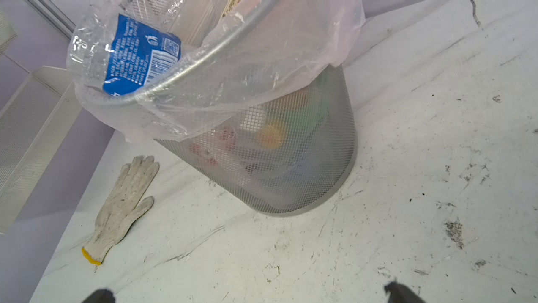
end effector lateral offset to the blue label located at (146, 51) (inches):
left by 3
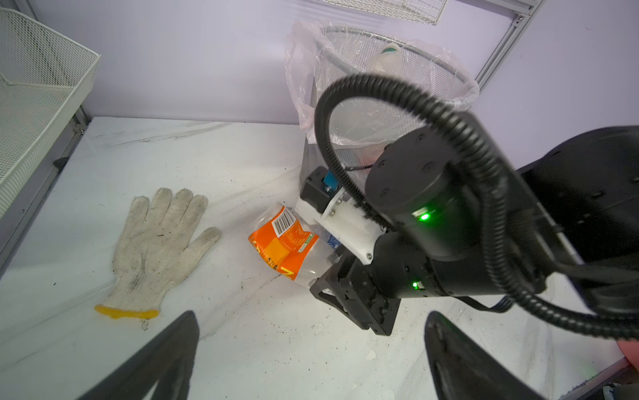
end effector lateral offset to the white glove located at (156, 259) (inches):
left by 9
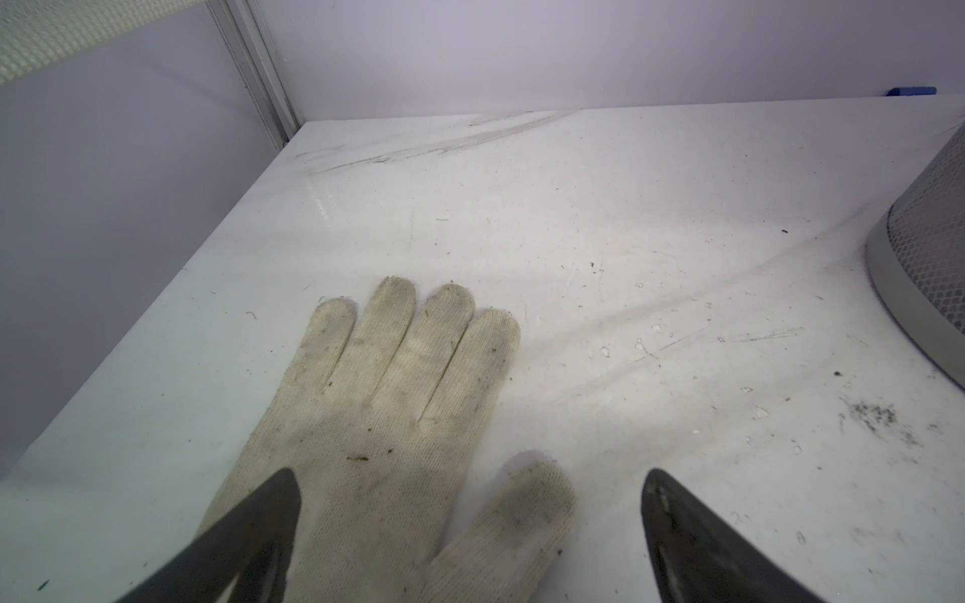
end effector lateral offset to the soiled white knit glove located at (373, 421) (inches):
left by 2
